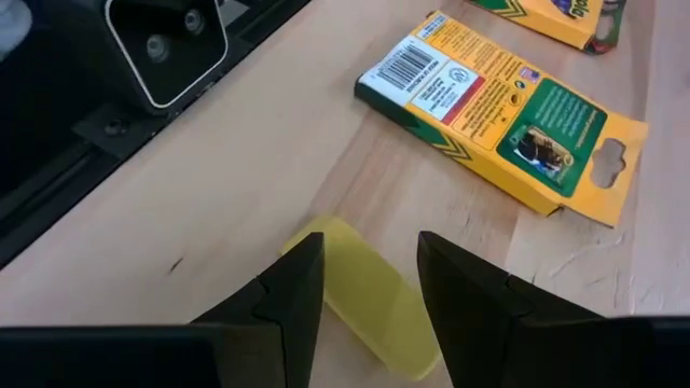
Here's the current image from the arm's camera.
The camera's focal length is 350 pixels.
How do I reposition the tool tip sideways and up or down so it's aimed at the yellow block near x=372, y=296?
Left: 0.1 inches and down: 0.6 inches.
